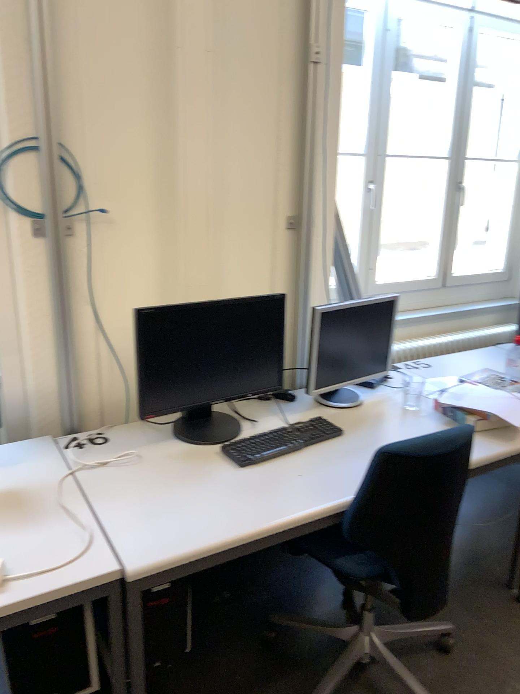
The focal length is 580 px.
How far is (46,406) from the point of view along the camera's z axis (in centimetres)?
203

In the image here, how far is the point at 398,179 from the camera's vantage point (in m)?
3.32

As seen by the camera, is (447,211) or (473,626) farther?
(447,211)

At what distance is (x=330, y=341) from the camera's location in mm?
2238

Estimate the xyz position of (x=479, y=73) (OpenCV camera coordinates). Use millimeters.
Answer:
(1406, -1697, 3672)

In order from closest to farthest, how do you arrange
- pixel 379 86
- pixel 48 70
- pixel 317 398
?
pixel 48 70, pixel 317 398, pixel 379 86

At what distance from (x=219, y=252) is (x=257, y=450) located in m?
0.79

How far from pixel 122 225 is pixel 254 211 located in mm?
539

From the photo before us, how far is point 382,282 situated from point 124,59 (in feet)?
6.49

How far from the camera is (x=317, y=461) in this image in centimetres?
185

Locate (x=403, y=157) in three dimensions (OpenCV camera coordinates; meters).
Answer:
(0.83, -1.04, 3.29)

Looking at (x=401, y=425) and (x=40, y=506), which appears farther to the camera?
(x=401, y=425)

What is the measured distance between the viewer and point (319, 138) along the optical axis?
2.29 meters

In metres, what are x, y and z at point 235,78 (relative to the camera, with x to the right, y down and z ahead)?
(-0.08, -0.95, 2.10)

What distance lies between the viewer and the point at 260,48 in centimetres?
212

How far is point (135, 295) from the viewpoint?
2131 millimetres

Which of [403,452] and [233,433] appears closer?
[403,452]

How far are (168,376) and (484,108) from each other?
10.6 ft

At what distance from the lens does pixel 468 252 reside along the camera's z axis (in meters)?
3.86

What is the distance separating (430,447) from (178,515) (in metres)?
0.69

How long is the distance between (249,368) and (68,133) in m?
0.98

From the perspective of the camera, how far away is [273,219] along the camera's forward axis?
2324 mm

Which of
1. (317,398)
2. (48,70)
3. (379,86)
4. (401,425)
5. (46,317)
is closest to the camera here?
(48,70)
